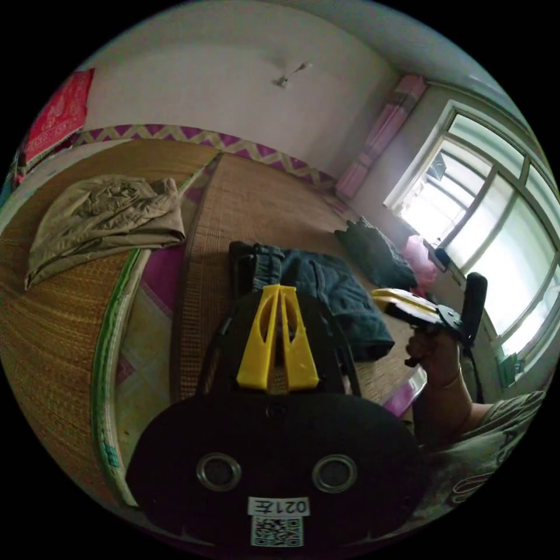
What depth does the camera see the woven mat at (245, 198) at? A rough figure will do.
The image puts the woven mat at (245, 198) at a depth of 26 in.
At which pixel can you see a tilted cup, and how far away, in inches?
I can't tell, because I don't see any tilted cup.
